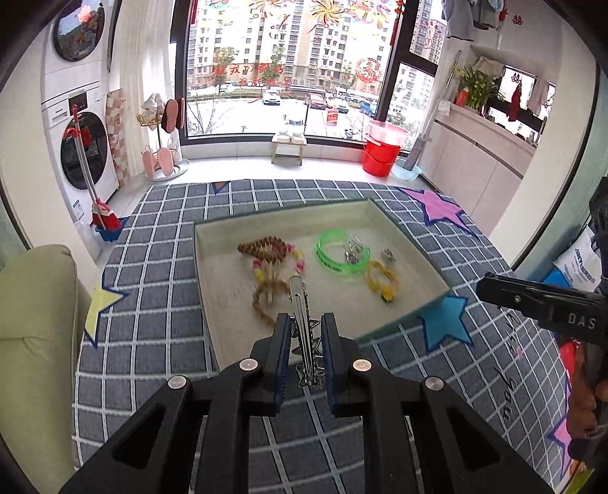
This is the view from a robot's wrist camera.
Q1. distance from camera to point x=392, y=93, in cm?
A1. 159.1cm.

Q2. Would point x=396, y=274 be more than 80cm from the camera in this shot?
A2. No.

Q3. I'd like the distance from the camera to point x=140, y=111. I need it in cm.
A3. 110.3cm.

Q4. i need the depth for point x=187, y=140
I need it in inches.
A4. 63.8in.

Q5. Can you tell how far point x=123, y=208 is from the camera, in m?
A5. 1.172m.

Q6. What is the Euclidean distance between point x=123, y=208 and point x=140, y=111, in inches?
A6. 28.5in.

